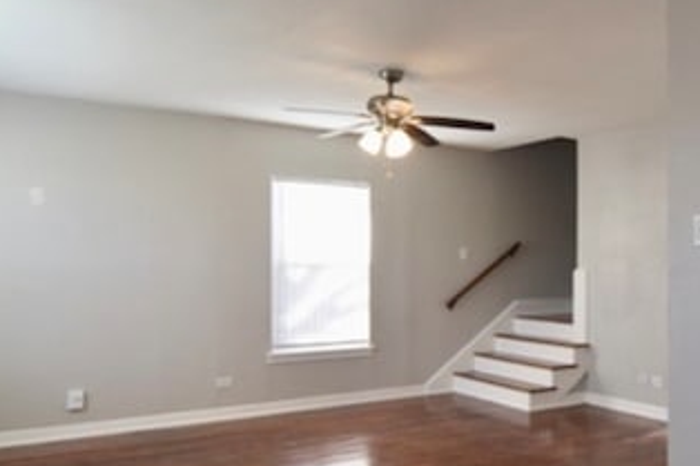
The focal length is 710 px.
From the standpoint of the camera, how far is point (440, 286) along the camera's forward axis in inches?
283

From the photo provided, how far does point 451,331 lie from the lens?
7.23 metres

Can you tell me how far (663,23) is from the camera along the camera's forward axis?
11.3 ft

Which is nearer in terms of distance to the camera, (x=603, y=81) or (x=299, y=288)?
(x=603, y=81)

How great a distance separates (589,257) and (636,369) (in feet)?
3.88

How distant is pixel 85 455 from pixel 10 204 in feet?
6.17

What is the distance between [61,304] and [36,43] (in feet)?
6.84

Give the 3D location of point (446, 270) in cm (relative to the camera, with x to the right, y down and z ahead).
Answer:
(102, 40, 724)

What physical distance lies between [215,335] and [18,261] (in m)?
1.49

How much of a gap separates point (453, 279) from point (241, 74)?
3.34 meters

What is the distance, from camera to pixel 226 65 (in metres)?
4.67

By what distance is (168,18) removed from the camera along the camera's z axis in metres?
3.86

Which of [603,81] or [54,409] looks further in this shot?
[54,409]

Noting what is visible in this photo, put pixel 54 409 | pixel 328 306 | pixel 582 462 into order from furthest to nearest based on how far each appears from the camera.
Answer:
1. pixel 328 306
2. pixel 54 409
3. pixel 582 462

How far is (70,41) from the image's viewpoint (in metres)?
4.35

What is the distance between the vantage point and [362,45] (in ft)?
13.4

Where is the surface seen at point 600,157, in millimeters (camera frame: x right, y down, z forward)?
(2366, -719, 6376)

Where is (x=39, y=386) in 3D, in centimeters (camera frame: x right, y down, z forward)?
(-219, 114, 564)

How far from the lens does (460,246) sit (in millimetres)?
7312

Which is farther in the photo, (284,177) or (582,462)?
(284,177)

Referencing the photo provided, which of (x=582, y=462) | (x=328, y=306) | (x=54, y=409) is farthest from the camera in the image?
(x=328, y=306)

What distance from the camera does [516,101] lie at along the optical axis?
17.2 ft

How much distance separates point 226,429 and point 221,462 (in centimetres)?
101
